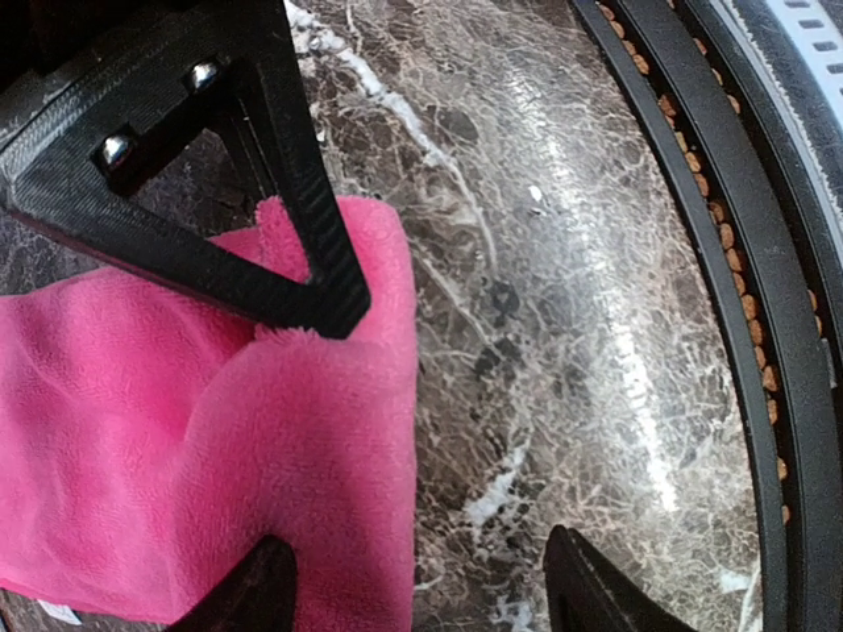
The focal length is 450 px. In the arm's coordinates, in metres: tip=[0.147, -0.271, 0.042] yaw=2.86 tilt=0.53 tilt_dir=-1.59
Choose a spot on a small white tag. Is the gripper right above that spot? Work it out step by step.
Small white tag: pixel (66, 615)
Going straight down, the gripper lands at: (437, 511)
Offset right in the picture ≈ -0.187 m
Offset up in the picture ≈ -0.087 m
Picture right, in the arm's axes = (cos(yaw), sin(yaw)) = (cos(2.86), sin(2.86)) = (-0.961, 0.278)
Picture up, in the arm's axes = (-sin(yaw), cos(yaw)) = (-0.278, -0.961)
Move = offset right * picture right + offset up * picture up = -0.187 * (-0.961, 0.278) + (-0.087) * (-0.278, -0.961) = (0.204, 0.032) m
New position = tip + move = (0.147, -0.271) + (0.204, 0.032) = (0.351, -0.239) m
Distance to move = sqrt(0.204^2 + 0.032^2) = 0.206 m
Lined up (within 0.02 m)? 0.206 >= 0.02, so no
